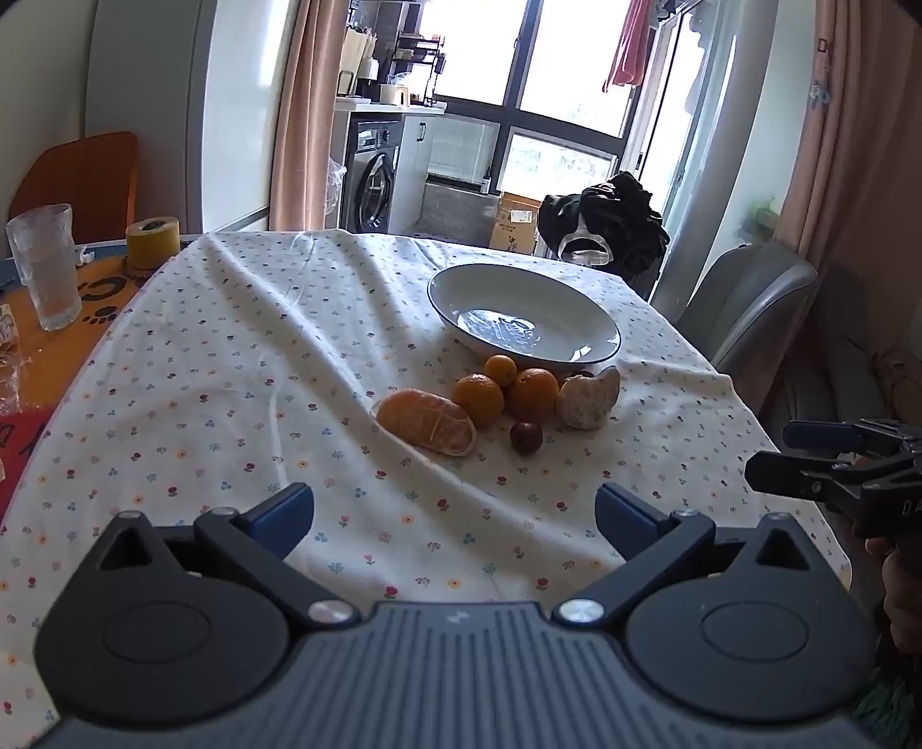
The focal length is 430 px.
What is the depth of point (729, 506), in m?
0.305
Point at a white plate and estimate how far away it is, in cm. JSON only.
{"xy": [526, 316], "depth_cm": 48.3}
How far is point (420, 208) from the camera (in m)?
2.814
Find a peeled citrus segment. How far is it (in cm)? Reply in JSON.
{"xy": [424, 419], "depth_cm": 30.2}
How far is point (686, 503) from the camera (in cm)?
30.3
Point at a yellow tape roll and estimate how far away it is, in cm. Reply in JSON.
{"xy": [151, 240], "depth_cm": 42.5}
